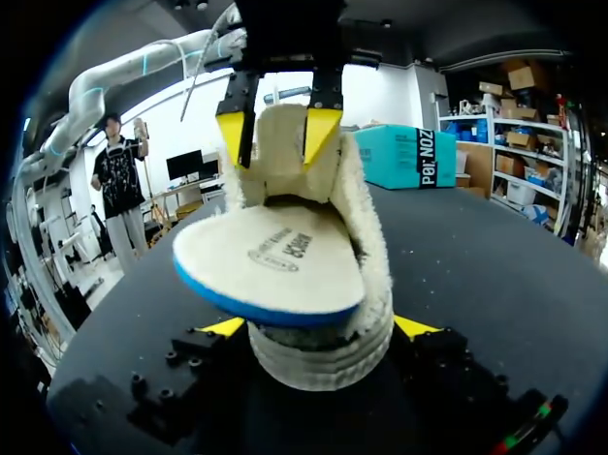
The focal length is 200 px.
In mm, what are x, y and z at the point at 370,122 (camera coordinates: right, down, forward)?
(1054, -1745, 2890)

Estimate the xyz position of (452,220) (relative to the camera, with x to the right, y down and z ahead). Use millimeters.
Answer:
(208, -14, 232)

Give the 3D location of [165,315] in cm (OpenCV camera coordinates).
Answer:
(-11.5, 6.8, 12.6)

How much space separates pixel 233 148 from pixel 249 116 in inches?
1.21

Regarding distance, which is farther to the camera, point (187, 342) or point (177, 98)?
point (177, 98)

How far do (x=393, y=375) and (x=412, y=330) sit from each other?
0.024 meters

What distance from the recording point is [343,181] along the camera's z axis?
0.113m

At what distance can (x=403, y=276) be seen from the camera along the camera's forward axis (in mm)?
140

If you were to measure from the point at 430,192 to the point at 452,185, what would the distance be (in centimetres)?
12.1

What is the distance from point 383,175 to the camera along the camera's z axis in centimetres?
43.2

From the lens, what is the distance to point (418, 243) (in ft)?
0.607

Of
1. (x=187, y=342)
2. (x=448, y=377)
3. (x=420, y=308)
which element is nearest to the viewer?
(x=448, y=377)

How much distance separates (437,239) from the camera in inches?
7.34

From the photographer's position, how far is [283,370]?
70 mm

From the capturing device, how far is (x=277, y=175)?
0.127 m

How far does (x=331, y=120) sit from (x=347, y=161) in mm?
32

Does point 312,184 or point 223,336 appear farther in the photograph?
point 312,184

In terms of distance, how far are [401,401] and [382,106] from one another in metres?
3.786

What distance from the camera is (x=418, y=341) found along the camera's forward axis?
61mm

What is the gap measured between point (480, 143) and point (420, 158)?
262.9cm

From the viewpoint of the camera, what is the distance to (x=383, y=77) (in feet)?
8.897

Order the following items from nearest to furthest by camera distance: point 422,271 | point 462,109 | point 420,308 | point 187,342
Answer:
point 187,342
point 420,308
point 422,271
point 462,109

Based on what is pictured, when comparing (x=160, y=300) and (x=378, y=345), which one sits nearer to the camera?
(x=378, y=345)
